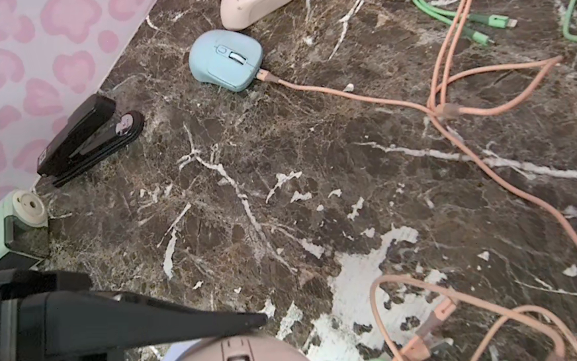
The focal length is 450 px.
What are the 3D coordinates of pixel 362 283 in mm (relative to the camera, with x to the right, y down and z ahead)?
(59, 77, 361)

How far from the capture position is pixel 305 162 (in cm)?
42.6

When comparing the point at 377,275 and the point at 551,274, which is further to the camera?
the point at 377,275

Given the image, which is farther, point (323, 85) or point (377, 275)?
point (323, 85)

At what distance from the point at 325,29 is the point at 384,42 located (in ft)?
0.236

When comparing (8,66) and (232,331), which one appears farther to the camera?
(8,66)

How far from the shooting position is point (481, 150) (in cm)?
35.7

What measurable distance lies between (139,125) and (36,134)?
0.236 meters

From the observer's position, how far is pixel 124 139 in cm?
55.2

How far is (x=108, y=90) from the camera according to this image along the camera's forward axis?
2.028 ft

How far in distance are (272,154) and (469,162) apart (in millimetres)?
183

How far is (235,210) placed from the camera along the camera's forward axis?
444mm

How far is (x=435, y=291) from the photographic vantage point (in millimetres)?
333

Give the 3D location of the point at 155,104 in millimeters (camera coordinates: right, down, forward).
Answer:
(-170, -91, 560)

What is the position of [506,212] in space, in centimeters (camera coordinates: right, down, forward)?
(15.9, 2.2, 33.2)

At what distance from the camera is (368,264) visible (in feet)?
1.194

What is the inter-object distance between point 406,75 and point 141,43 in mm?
392

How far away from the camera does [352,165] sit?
40.3 cm

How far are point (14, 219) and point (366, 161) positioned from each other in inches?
16.81

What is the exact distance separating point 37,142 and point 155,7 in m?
0.272

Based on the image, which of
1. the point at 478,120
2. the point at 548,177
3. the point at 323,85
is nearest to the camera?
the point at 548,177

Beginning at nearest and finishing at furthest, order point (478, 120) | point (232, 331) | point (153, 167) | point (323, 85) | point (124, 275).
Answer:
point (232, 331)
point (478, 120)
point (323, 85)
point (124, 275)
point (153, 167)

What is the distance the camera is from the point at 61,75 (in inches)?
26.25
